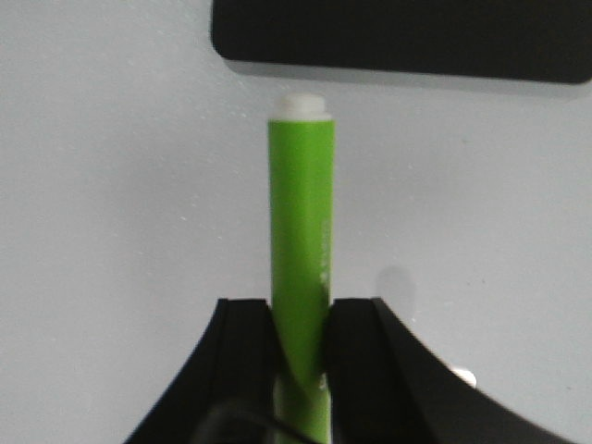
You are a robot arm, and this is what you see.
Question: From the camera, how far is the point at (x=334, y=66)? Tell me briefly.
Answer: Looking through the camera, the point at (x=334, y=66) is about 19.1 cm away.

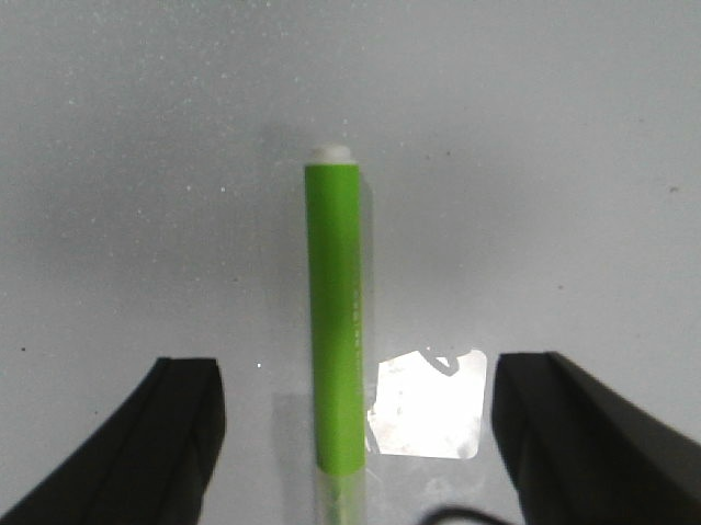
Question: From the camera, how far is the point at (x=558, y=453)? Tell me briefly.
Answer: Looking through the camera, the point at (x=558, y=453) is about 8.4 cm away.

